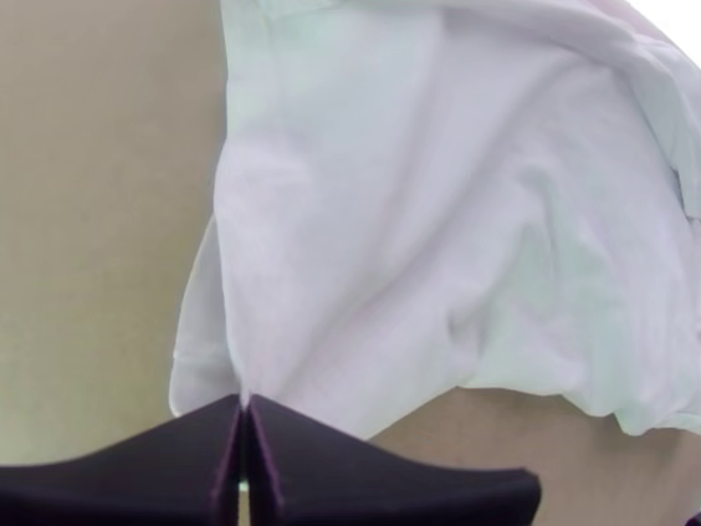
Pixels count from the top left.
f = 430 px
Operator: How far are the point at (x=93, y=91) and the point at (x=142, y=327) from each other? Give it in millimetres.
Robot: 128 mm
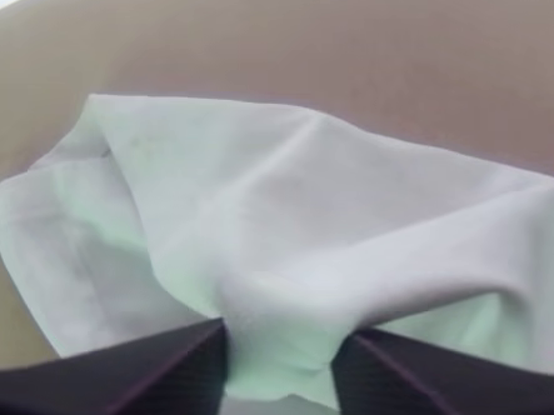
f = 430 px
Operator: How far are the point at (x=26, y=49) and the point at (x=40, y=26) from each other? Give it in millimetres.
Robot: 20 mm
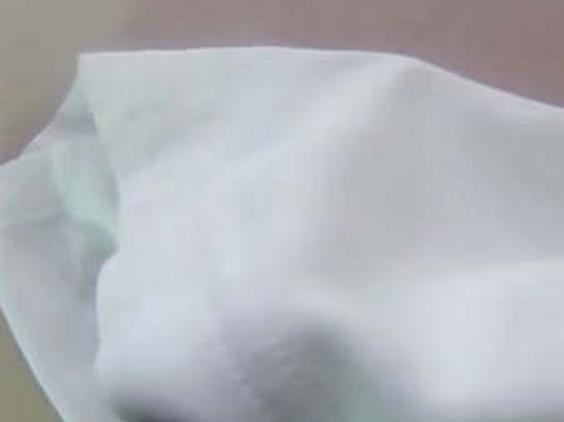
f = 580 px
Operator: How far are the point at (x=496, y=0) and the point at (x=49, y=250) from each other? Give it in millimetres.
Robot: 180 mm
